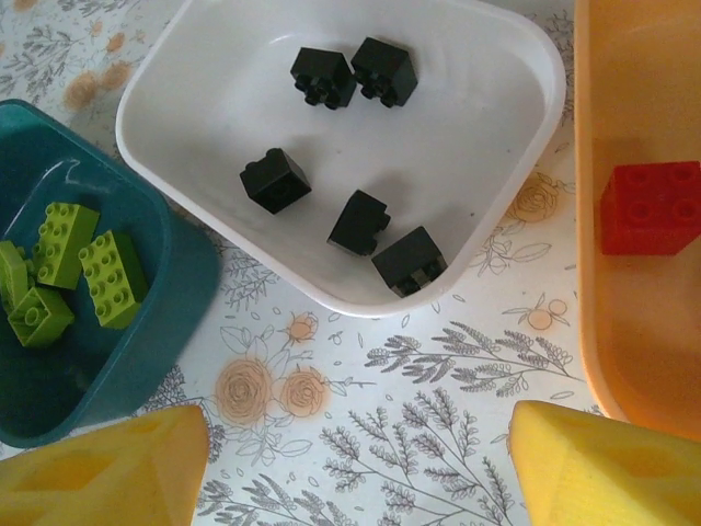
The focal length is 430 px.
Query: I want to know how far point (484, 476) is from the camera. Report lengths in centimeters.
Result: Estimated at 21.3cm.
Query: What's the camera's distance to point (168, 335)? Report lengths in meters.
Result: Estimated at 0.254m.
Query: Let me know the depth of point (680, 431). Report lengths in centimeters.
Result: Maybe 18.6cm.
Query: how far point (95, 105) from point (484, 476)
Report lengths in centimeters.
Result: ~42.3cm
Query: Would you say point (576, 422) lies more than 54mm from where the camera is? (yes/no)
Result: yes
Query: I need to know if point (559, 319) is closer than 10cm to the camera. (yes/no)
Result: no
